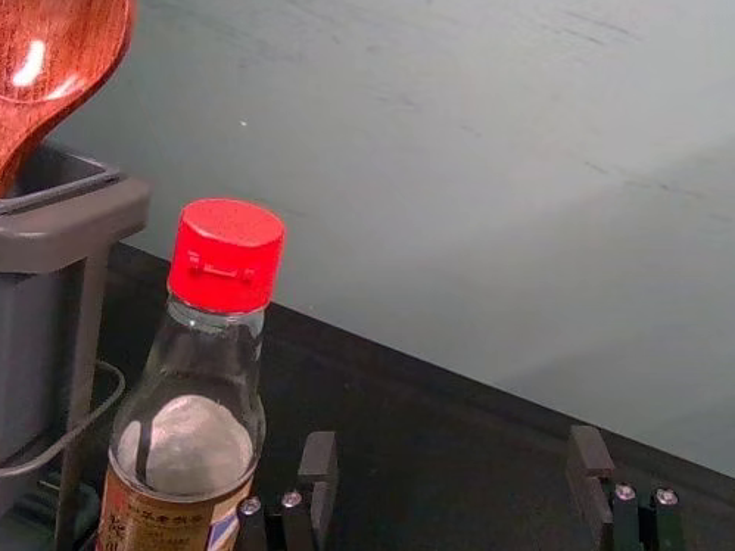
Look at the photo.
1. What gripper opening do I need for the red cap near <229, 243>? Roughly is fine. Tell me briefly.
The red cap near <229, 243>: about 3 cm.
